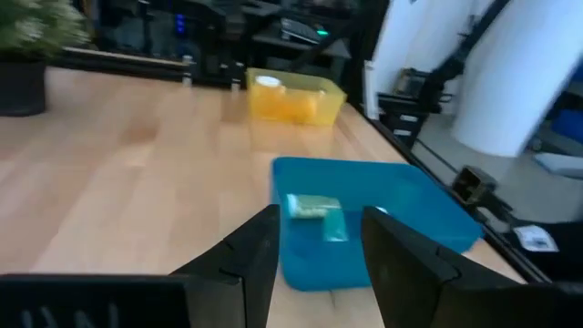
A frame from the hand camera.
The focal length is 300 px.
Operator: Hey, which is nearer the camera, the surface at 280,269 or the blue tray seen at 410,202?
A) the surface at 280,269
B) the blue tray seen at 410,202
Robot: A) the surface at 280,269
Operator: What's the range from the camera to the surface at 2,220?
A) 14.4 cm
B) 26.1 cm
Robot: B) 26.1 cm
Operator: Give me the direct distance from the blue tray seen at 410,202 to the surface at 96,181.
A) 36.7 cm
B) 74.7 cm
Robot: A) 36.7 cm
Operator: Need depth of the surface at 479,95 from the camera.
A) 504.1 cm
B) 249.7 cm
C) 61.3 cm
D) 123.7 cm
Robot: B) 249.7 cm
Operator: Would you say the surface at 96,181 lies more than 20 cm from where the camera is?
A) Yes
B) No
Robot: A) Yes
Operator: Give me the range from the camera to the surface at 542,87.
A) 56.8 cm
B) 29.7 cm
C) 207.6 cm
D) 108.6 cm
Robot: C) 207.6 cm
